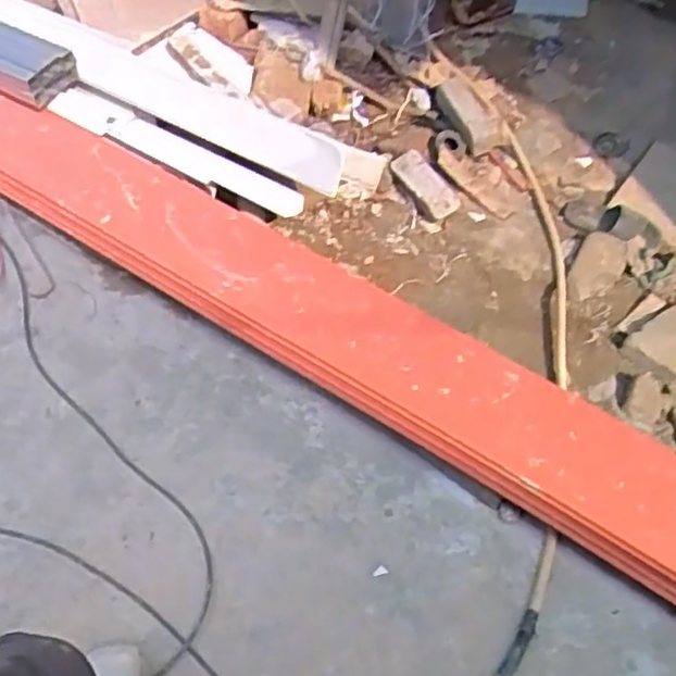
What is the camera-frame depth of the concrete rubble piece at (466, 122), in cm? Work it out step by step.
Edge pixels: (444, 81), (493, 148)
Real span across the line of sight ≈ 21.3 cm
Span in pixels = √((493 - 444)² + (148 - 81)²) = 83 px
Focal length ≈ 720 px
Depth = focal length × real span / span in pixels = 720 × 21.3 / 83 = 184.8 cm
